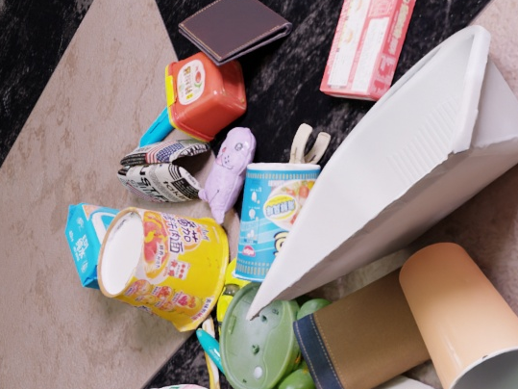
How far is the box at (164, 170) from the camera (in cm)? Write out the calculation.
Edges: (120, 163), (204, 163)
Physical size ≈ 10.8 cm
Size in the image = 204 - 120 = 84 px
Focal length ≈ 880 px
Depth = focal length · physical size / size in the image = 880 · 10.8 / 84 = 113.1 cm
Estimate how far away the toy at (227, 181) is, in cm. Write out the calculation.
Edges: (251, 130), (212, 215)
Physical size ≈ 10.8 cm
Size in the image = √((251 - 212)² + (215 - 130)²) = 94 px
Depth = focal length · physical size / size in the image = 880 · 10.8 / 94 = 101.1 cm
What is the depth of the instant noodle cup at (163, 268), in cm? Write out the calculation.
Edges: (97, 267), (227, 267)
Physical size ≈ 15.3 cm
Size in the image = 227 - 97 = 130 px
Depth = focal length · physical size / size in the image = 880 · 15.3 / 130 = 103.6 cm
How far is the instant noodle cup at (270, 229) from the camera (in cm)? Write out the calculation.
Edges: (295, 164), (235, 277)
Physical size ≈ 12.4 cm
Size in the image = √((295 - 235)² + (277 - 164)²) = 128 px
Depth = focal length · physical size / size in the image = 880 · 12.4 / 128 = 85.2 cm
